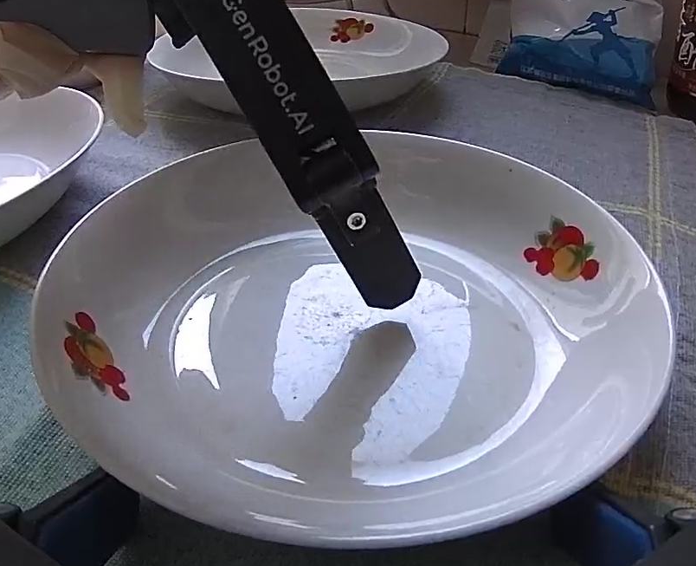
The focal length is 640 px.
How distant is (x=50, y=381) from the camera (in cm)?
12.4

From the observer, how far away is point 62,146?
286mm

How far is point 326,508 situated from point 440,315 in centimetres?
8.3

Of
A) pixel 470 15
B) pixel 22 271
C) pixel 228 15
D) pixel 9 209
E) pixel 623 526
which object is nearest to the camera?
pixel 623 526

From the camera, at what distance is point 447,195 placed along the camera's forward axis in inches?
9.41

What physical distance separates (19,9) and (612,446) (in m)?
0.187

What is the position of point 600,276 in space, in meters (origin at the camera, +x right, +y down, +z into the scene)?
(0.079, -0.003, 0.191)

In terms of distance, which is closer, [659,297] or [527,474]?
[527,474]

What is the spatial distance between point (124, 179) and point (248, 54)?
181 mm

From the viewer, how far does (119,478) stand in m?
0.107

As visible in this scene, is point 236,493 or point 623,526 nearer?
point 623,526

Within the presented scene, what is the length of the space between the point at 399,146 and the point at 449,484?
147mm

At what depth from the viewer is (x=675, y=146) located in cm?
34.5

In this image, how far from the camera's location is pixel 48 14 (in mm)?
159

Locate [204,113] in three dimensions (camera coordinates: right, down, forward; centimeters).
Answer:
(-8.2, -9.9, 35.6)

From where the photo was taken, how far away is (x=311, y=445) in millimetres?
148

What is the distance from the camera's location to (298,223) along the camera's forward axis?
0.233m

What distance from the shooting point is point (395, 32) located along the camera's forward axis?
0.421 meters

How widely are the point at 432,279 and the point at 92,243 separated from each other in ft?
0.366

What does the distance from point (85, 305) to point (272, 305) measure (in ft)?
0.186

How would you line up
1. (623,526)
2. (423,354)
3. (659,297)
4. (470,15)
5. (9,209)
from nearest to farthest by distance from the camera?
(623,526)
(659,297)
(423,354)
(9,209)
(470,15)

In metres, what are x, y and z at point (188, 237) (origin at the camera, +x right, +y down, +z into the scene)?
(-0.055, -0.016, 0.215)

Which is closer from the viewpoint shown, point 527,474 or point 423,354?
point 527,474
